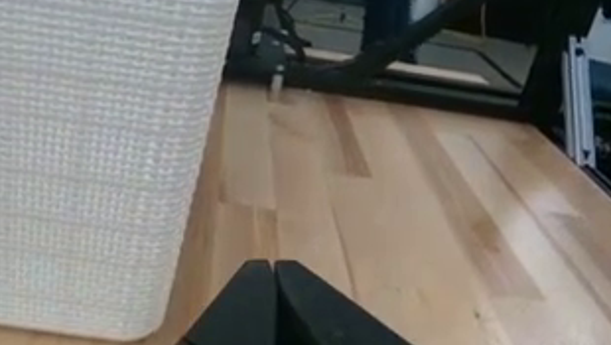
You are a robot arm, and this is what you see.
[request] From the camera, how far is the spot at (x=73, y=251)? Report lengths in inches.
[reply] 10.7 inches from the camera.
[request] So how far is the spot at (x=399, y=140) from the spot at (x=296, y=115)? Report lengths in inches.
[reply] 4.2 inches
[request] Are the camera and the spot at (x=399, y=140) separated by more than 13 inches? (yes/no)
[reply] yes
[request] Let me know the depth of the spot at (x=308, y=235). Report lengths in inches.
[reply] I'd say 17.6 inches.
